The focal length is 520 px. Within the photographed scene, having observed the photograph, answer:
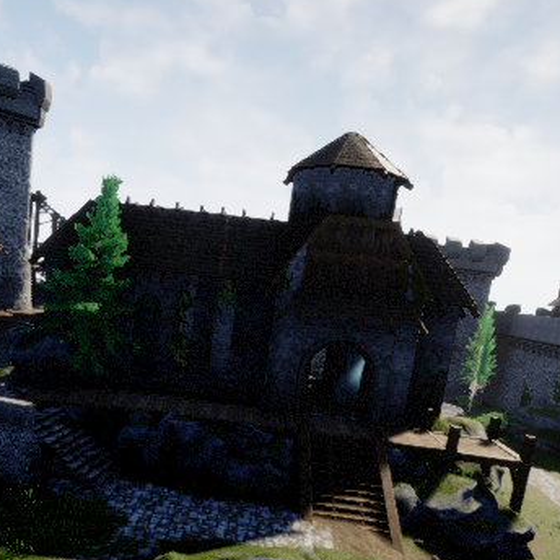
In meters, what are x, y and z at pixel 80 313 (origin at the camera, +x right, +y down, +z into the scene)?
(-9.07, 1.53, 22.72)

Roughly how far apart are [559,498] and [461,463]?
32.6 ft

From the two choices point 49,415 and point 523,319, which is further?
point 523,319

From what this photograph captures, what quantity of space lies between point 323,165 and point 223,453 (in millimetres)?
15092

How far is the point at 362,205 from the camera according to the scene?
27.3m

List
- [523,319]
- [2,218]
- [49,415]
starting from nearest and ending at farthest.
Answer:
[49,415] → [2,218] → [523,319]

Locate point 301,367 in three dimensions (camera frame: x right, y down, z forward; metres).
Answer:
(0.91, 4.01, 23.43)

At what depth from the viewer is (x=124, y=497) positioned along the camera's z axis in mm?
16423

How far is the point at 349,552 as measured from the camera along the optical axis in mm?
15523

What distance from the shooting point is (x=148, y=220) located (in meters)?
27.3

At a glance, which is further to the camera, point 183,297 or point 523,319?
point 523,319

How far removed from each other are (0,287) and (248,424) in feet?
90.1

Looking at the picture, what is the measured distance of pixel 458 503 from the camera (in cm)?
1912

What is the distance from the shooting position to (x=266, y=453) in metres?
19.2

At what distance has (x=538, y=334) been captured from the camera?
5666cm

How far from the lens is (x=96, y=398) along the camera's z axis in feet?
70.2

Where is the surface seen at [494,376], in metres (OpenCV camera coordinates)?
(24.50, 11.76, 63.35)

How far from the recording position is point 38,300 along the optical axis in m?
47.2

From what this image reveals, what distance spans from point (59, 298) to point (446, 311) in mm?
18748

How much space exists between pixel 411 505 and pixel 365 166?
51.9 ft

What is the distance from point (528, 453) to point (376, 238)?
35.3 feet

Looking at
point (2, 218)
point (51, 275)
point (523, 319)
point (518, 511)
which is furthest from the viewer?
point (523, 319)

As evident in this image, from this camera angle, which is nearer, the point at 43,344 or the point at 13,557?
the point at 13,557
